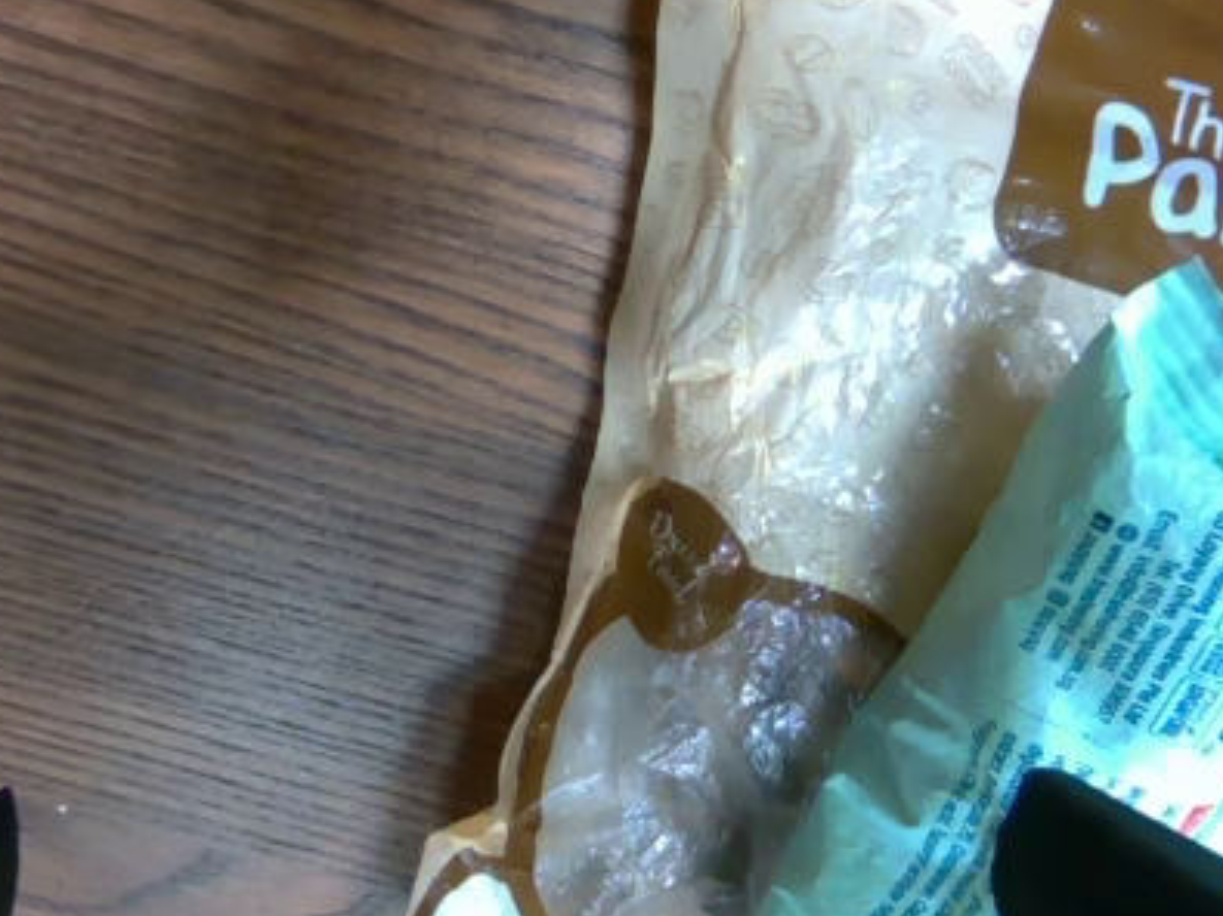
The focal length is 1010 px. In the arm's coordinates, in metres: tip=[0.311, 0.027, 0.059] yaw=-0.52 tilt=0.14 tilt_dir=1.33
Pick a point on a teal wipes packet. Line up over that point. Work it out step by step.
Teal wipes packet: at (1187, 645)
Where the gripper would land: (488, 543)
Gap right in the picture ≈ 0.069 m
Gap up in the picture ≈ 0.016 m, ignoring height (the point only appears below the landing spot because of the viewpoint)
Picture right, in the arm's axes = (cos(yaw), sin(yaw)) = (cos(-0.52), sin(-0.52)) = (0.868, -0.497)
Picture up, in the arm's axes = (-sin(yaw), cos(yaw)) = (0.497, 0.868)
Move = gap right × picture right + gap up × picture up = 0.069 × (0.868, -0.497) + 0.016 × (0.497, 0.868) = (0.068, -0.020) m
Target = tip + move = (0.311, 0.027) + (0.068, -0.020) = (0.379, 0.007) m
Length of the move = √(0.068² + (-0.020)²) = 0.071 m
Lined up before the move (within 0.02 m)? 0.071 ≥ 0.02, so no
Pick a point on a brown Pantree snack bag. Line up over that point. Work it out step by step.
Brown Pantree snack bag: at (1001, 106)
Where the gripper would land: (488, 543)
Gap right in the picture ≈ 0.058 m
Gap up in the picture ≈ 0.066 m
Picture right, in the arm's axes = (cos(yaw), sin(yaw)) = (cos(-0.52), sin(-0.52)) = (0.868, -0.497)
Picture up, in the arm's axes = (-sin(yaw), cos(yaw)) = (0.497, 0.868)
Move = gap right × picture right + gap up × picture up = 0.058 × (0.868, -0.497) + 0.066 × (0.497, 0.868) = (0.083, 0.028) m
Target = tip + move = (0.311, 0.027) + (0.083, 0.028) = (0.394, 0.055) m
Length of the move = √(0.083² + 0.028²) = 0.088 m
Lined up before the move (within 0.02 m)? 0.088 ≥ 0.02, so no
